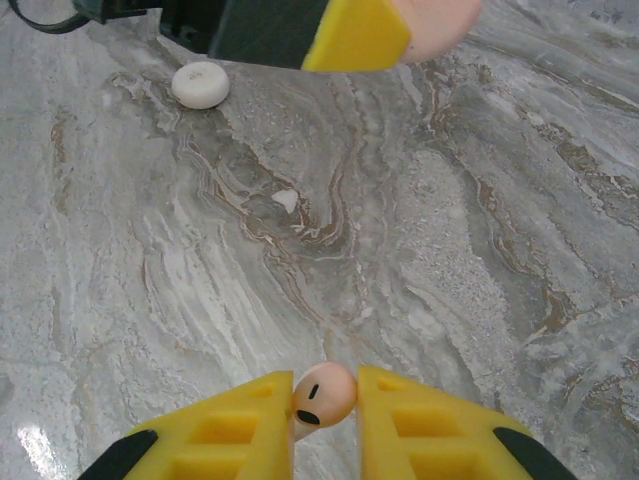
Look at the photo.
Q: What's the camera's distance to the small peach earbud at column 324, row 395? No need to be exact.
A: ~9 cm
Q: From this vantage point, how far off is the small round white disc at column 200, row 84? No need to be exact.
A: ~33 cm
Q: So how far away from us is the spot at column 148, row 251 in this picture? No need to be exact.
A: ~27 cm
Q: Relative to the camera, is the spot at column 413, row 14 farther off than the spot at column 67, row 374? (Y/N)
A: N
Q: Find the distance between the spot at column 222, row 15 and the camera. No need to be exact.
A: ~13 cm
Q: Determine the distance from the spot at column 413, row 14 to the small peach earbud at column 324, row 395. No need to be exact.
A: ~13 cm
